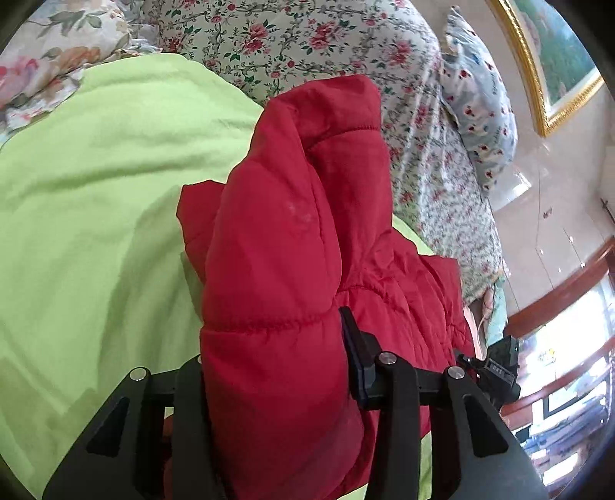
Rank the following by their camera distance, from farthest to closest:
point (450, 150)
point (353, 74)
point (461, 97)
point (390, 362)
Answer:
point (450, 150)
point (461, 97)
point (353, 74)
point (390, 362)

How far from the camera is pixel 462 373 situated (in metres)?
0.063

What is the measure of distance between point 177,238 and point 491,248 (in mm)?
1138

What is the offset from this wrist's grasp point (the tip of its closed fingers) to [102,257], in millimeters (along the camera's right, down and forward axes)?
(-150, -31, 7)

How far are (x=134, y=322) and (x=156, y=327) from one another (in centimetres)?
1.8

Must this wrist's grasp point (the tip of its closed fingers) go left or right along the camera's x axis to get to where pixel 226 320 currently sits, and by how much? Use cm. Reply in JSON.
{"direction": "left", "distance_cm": 2.2}

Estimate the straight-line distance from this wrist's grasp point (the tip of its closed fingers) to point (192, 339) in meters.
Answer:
0.098

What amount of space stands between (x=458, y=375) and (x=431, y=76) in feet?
1.589

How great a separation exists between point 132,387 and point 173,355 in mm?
105

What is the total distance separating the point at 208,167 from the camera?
25.0cm

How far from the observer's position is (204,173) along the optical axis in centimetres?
24.6

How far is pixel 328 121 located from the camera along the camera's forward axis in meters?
0.120

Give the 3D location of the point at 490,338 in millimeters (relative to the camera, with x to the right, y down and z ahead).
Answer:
(1387, 622, 1191)

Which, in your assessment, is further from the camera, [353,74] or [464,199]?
[464,199]

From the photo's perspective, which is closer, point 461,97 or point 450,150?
point 461,97

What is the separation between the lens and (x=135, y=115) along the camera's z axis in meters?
0.187

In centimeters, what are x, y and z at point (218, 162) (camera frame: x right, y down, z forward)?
(-9.4, -10.8, 26.0)

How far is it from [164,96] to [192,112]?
0.048 meters

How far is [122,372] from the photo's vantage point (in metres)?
0.115

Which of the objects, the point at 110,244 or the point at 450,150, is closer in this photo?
the point at 110,244

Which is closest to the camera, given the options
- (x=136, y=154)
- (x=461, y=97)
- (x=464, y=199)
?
(x=136, y=154)

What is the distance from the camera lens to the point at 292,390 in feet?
0.213

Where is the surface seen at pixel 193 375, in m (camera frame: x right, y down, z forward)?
(-0.036, 0.043, 0.069)

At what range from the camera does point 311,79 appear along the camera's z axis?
0.315 meters

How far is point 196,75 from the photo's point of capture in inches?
9.91

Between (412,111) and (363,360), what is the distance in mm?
459

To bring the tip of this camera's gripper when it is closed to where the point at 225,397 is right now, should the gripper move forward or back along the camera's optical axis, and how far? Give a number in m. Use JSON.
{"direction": "back", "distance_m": 0.071}
